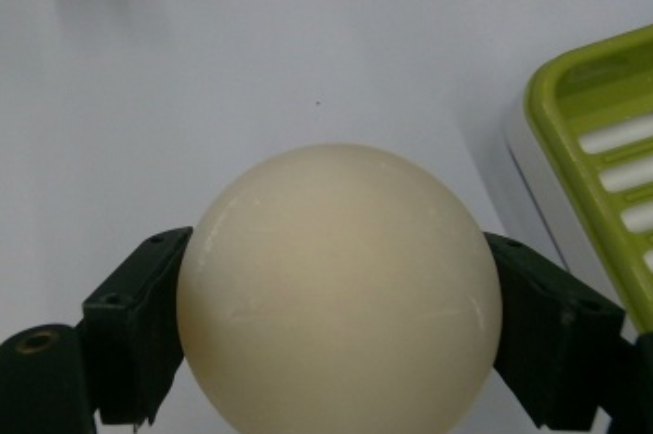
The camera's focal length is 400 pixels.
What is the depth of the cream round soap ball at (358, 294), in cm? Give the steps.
Real size ≈ 6.1 cm
Endpoints: (179, 294), (498, 294)
Apparent size = 498 - 179 = 319 px
Distance from the camera = focal length × real size / apparent size = 400 × 6.1 / 319 = 7.6 cm
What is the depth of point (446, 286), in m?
0.074
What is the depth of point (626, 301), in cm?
13.0
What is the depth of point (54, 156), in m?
0.202
